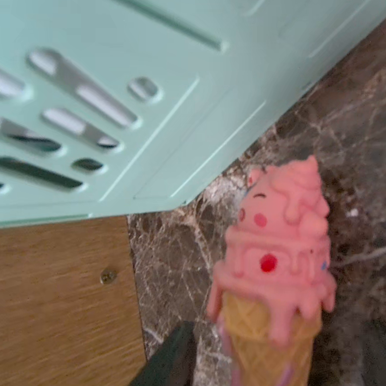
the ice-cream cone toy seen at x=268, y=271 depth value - 8.0 centimetres.
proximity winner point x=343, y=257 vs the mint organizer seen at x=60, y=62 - The mint organizer seen at x=60, y=62.
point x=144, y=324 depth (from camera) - 18.8 centimetres.
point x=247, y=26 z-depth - 6.8 centimetres.
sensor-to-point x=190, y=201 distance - 15.3 centimetres.
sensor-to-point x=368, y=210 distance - 8.8 centimetres.
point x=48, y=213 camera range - 11.5 centimetres.
